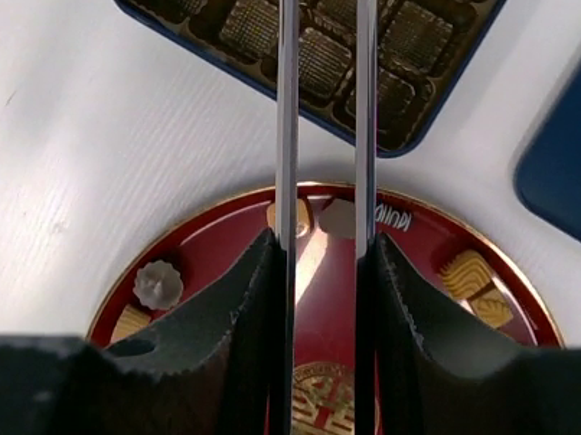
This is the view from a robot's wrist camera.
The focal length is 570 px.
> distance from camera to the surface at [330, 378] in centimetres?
36.0
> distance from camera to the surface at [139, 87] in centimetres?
34.7
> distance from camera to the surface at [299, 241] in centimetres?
34.5
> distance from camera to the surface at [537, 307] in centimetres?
31.6
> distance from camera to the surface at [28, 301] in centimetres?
38.0
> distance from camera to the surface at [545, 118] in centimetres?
31.9
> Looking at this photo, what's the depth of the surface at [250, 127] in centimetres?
34.3
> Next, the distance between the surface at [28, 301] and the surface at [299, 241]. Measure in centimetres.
18.1
